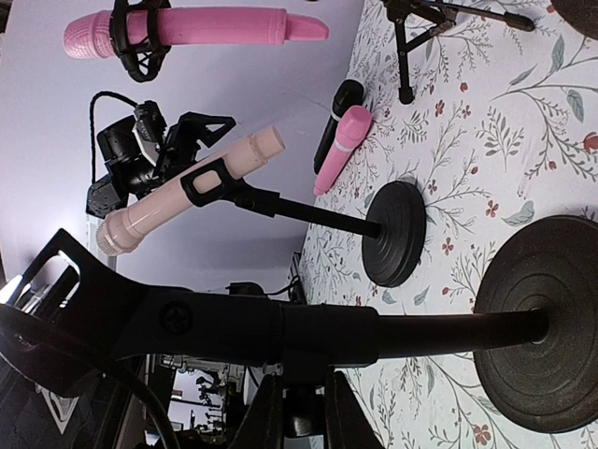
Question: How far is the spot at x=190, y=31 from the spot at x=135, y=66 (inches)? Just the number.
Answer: 2.1

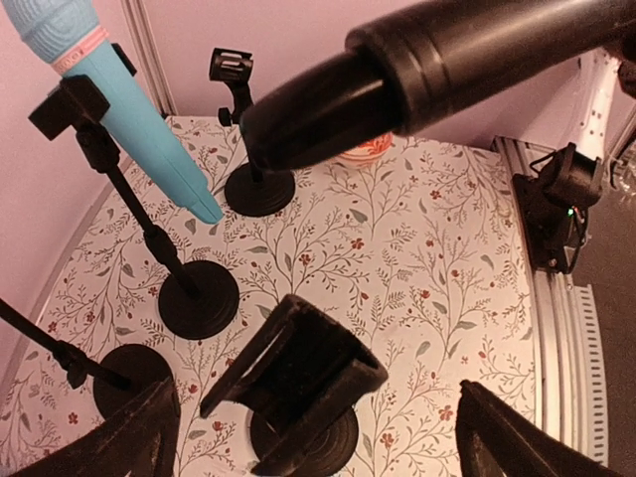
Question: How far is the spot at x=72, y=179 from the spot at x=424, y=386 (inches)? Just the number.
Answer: 24.7

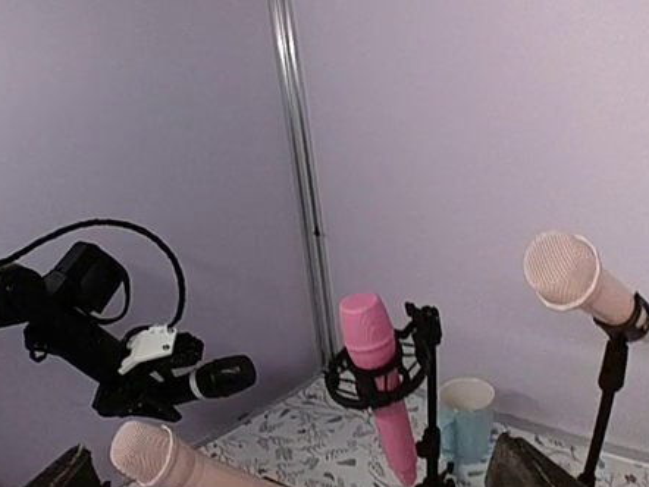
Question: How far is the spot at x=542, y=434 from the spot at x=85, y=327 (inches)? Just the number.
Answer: 26.4

